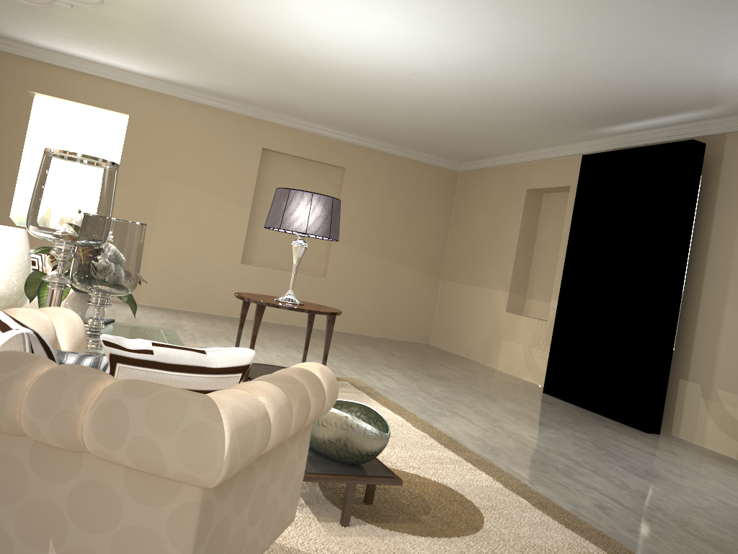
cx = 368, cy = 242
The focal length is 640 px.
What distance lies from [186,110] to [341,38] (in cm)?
299

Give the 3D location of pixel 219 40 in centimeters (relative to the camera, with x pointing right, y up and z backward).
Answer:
(-118, 160, -505)

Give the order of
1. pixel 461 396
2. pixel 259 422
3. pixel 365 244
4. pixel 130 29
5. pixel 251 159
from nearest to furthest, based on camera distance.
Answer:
1. pixel 259 422
2. pixel 461 396
3. pixel 130 29
4. pixel 251 159
5. pixel 365 244

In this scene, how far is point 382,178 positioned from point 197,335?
10.9 feet

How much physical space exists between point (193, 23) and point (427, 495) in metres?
3.85

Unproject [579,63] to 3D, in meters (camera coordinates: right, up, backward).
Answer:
(1.38, 1.17, -4.18)

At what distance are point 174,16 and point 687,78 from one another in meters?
3.59

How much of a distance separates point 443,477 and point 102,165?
1.76 meters

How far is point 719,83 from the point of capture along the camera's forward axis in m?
4.08

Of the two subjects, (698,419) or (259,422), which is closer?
(259,422)

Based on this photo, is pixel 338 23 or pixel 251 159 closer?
pixel 338 23

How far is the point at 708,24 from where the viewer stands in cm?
333

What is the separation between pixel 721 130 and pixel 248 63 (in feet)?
12.5

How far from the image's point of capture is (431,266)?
8.12 meters

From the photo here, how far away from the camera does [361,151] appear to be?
303 inches

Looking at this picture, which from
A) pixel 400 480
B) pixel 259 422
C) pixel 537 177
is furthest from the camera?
pixel 537 177

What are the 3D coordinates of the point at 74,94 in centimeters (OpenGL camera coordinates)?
(-300, 151, -650)

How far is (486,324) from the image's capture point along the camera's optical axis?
7070mm

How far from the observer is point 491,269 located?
7187 mm

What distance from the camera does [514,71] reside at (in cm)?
453

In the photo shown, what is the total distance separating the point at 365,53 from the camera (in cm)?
473

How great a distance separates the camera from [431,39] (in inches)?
166

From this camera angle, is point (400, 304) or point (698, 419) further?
point (400, 304)
